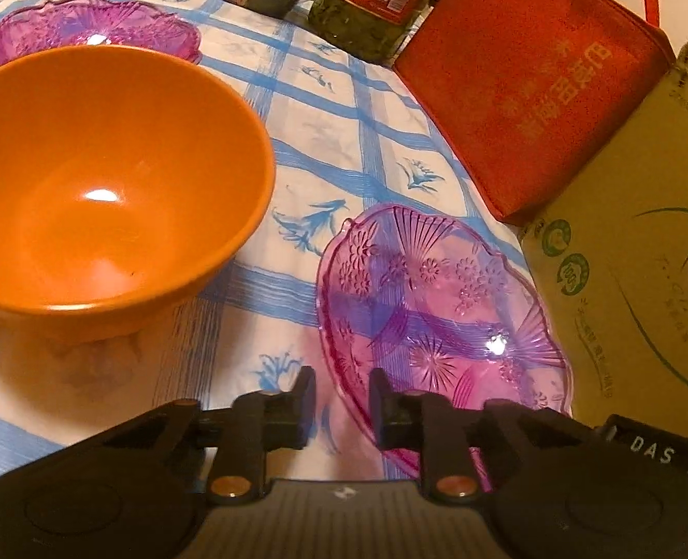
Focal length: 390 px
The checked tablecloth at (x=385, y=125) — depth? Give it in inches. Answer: 15.4
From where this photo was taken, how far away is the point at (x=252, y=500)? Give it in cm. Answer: 5.7
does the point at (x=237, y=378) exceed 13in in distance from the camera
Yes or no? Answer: no
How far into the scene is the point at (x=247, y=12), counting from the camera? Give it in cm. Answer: 43.3
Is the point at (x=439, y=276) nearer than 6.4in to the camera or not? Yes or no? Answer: no
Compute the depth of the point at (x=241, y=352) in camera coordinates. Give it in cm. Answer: 17.7
